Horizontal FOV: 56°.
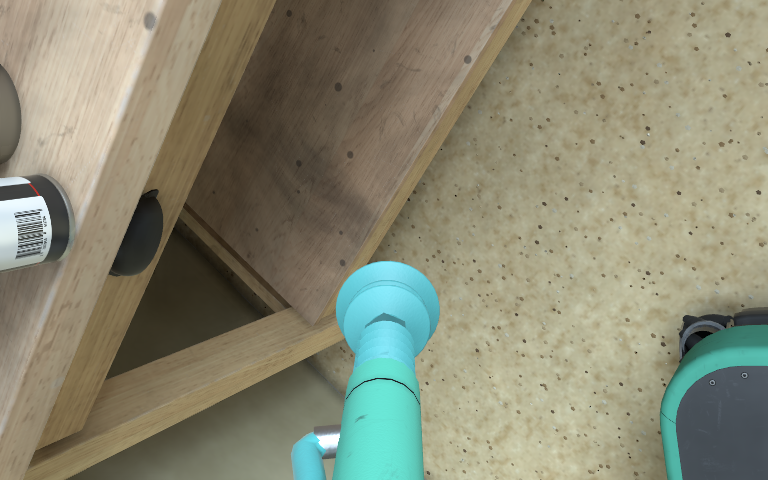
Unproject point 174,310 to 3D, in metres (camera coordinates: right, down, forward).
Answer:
(-0.434, 0.146, 1.503)

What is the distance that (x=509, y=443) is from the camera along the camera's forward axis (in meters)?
1.364

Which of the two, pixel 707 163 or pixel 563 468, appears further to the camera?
pixel 563 468

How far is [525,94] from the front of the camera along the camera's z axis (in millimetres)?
1235

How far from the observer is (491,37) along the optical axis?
0.998 metres

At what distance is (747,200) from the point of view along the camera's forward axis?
3.564ft

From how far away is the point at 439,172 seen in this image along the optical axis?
1344 millimetres

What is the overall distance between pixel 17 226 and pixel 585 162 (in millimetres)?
931

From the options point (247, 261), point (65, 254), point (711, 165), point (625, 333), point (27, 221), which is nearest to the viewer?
point (27, 221)

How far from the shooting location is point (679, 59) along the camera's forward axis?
110.2 centimetres

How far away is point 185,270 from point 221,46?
110.4 cm

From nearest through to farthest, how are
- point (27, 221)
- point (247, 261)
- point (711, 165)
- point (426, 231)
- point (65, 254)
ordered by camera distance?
point (27, 221) → point (65, 254) → point (711, 165) → point (247, 261) → point (426, 231)

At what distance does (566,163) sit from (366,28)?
1.323 feet

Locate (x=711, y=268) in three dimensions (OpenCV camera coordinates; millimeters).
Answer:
(509, 44, 1128)

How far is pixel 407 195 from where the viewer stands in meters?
1.189

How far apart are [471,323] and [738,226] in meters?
0.490

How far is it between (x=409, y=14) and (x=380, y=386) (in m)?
0.960

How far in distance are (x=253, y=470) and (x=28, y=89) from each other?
918 millimetres

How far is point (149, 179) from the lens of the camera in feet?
2.081

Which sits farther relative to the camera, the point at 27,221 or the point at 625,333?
the point at 625,333

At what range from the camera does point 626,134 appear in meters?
1.160

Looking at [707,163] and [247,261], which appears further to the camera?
[247,261]

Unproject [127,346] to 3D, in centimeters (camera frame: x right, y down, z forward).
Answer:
(-48.1, 20.0, 136.1)
